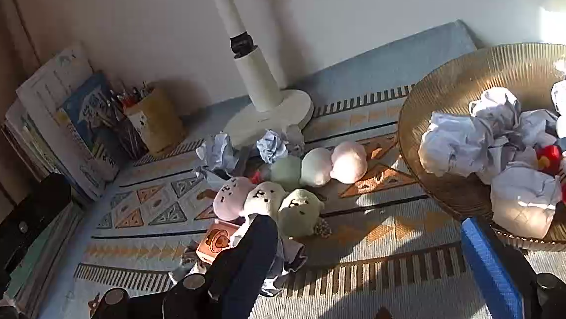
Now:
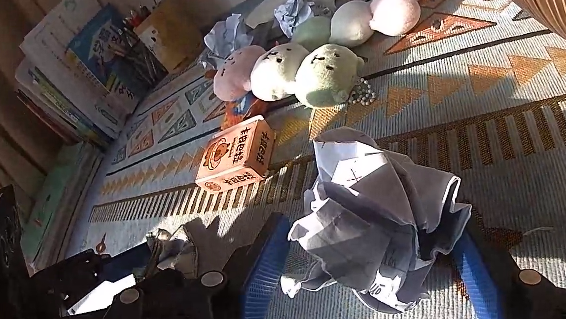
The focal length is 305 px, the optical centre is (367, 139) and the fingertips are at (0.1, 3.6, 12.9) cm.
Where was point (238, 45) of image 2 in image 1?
[226, 164]
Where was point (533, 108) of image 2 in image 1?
[432, 251]
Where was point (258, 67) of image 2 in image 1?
[250, 202]
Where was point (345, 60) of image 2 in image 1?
[312, 207]
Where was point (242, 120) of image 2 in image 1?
[235, 228]
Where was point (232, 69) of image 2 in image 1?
[230, 199]
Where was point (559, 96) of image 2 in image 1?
[451, 243]
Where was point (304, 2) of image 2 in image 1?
[281, 141]
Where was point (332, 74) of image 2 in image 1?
[303, 217]
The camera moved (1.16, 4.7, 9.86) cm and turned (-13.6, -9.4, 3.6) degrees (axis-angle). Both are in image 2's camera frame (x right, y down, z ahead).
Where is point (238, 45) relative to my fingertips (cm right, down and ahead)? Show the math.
Same point in image 1: (226, 164)
Lens distortion: too large to triangulate
Depth by eye ≈ 27.8 cm
Right of the camera ≈ -13.0 cm
Down from the camera ≈ -9.5 cm
Offset = (right, down, depth) - fingertips = (-13.0, -9.5, 27.8) - (0.1, 3.6, 12.9) = (-13.1, -13.1, 14.9) cm
Would closing now pinch that exact spot? no
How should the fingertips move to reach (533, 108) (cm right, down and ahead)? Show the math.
Same point in image 1: (432, 251)
Lens distortion: too large to triangulate
Depth by eye ≈ 13.8 cm
Right of the camera ≈ 8.5 cm
Down from the camera ≈ -1.6 cm
Offset = (right, down, depth) - fingertips = (8.5, -1.6, 13.8) - (0.1, 3.6, 12.9) = (8.4, -5.2, 0.9) cm
Would closing now pinch that exact spot? no
